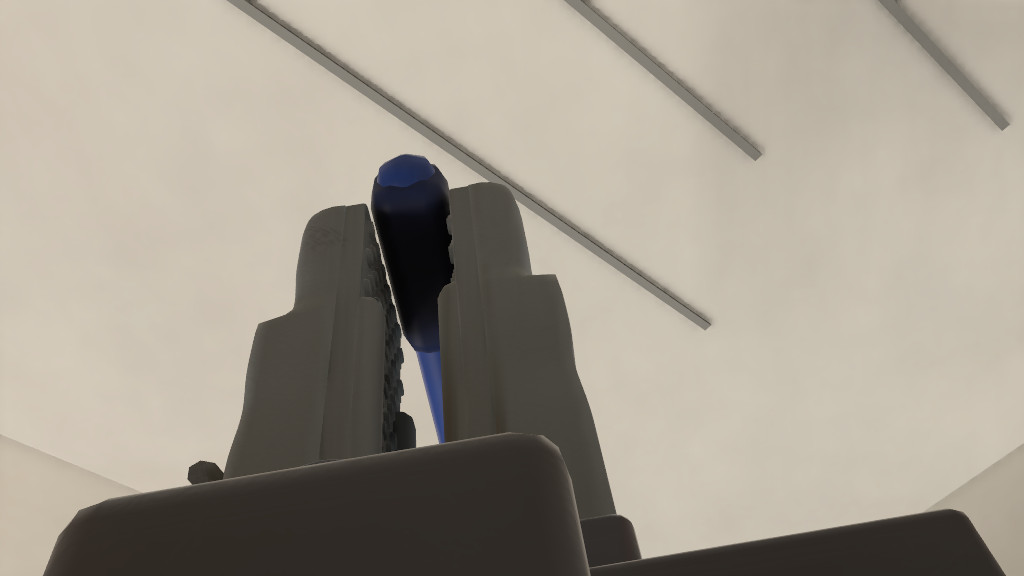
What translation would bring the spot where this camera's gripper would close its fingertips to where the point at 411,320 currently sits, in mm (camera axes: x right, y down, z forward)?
(-2, 10, 3)

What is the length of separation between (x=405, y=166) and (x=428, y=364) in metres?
0.04

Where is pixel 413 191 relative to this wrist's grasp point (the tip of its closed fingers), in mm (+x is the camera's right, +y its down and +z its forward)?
(-1, -11, -10)

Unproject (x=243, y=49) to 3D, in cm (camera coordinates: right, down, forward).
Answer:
(-7.9, -7.0, 27.0)

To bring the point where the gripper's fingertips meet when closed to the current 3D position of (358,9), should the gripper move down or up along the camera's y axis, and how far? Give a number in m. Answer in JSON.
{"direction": "up", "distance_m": 0.077}

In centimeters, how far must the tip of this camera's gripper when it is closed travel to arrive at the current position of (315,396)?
5.1

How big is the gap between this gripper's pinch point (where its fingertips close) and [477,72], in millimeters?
139

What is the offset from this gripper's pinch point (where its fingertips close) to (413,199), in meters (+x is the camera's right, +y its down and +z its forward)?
(-0.001, -0.010, -0.010)

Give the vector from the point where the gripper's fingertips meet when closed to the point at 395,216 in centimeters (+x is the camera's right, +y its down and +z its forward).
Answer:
(-0.4, -0.7, -1.0)

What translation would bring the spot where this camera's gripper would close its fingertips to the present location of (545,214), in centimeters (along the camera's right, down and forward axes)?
(2.7, -2.1, 15.3)

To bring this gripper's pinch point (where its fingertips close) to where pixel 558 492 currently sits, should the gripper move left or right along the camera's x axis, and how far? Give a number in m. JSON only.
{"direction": "right", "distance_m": 0.018}

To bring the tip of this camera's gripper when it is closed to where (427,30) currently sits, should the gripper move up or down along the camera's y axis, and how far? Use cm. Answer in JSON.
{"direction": "up", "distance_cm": 7.2}

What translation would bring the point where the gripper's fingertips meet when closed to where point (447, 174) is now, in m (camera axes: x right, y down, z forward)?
(-0.006, -0.033, 0.143)

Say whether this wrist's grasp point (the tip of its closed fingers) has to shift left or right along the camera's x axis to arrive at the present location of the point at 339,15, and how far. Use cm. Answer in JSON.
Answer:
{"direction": "left", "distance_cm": 3.5}

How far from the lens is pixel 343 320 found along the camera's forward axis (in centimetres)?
12.3

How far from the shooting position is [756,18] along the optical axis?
28.0 centimetres

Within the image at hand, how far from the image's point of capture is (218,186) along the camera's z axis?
11.62 inches

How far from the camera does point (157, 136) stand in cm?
28.3
